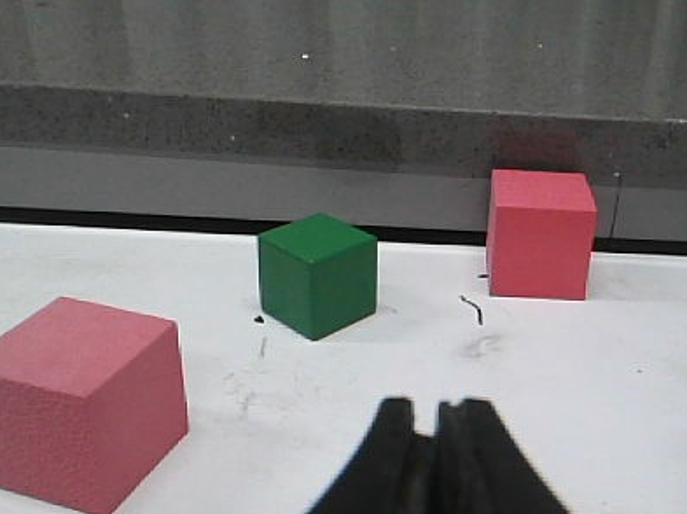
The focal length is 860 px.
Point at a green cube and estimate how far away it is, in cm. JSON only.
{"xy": [317, 261], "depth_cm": 44.5}
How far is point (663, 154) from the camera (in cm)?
54.9
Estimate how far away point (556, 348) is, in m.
0.470
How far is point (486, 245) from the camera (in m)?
0.579
